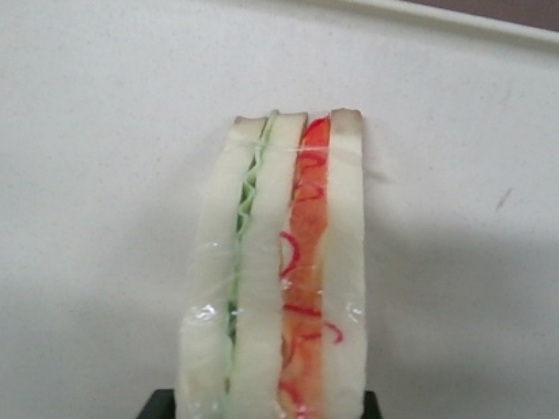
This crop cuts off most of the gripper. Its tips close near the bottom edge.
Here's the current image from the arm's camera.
[request] Range to the sandwich at (276, 307)? Answer in centimetres. Number only.
[reply] 14.2
[request] Based on the wrist camera image, which vertical direction must the end effector shift to point directly at the sandwich at (276, 307)?
[reply] up
[request] how much further forward from fingertips to the tray at (31, 185)
Answer in centimetres. Number only.
[reply] 5.2
[request] How far left or right of the fingertips is the tray at (31, 185)? Answer in centimetres. Number only. Count right as positive.
[reply] -9.4
[request] What lateral offset do the fingertips have to make up to be aligned with the sandwich at (276, 307)? Answer in centimetres. Number only. Count right as positive.
[reply] +0.4
